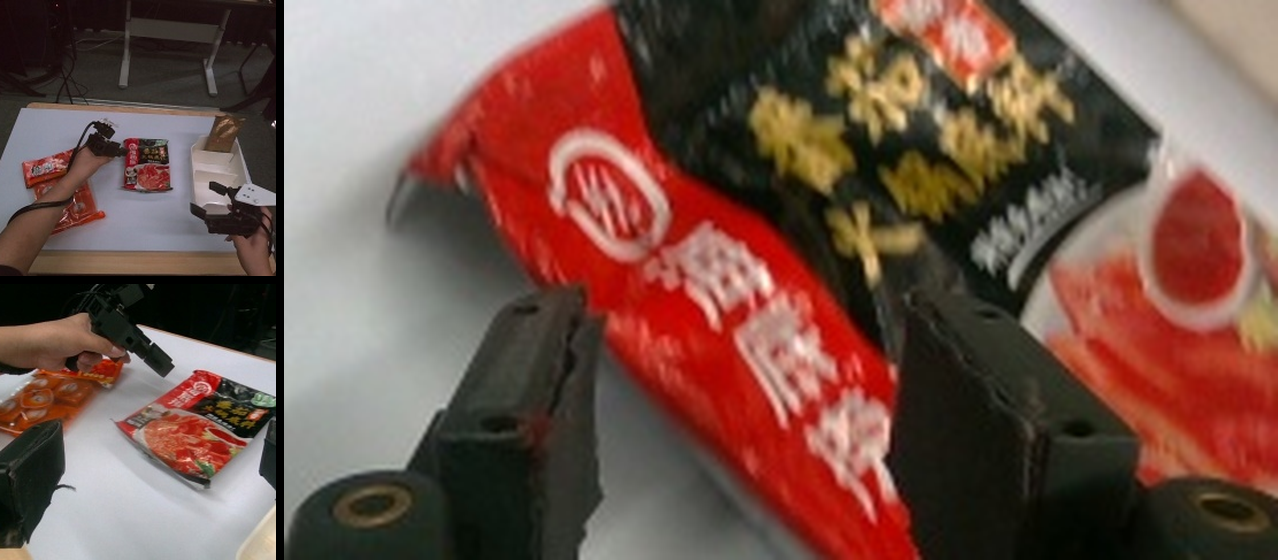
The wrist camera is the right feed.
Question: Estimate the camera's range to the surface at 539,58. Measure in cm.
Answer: 15.4 cm

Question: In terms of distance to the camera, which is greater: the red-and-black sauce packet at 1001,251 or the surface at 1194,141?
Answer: The surface at 1194,141

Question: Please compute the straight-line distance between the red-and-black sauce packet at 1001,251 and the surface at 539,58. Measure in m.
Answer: 0.096 m

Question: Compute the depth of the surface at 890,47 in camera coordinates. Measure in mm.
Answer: 198 mm

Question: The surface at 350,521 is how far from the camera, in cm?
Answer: 6.3 cm

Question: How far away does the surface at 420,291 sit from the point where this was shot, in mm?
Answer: 160 mm

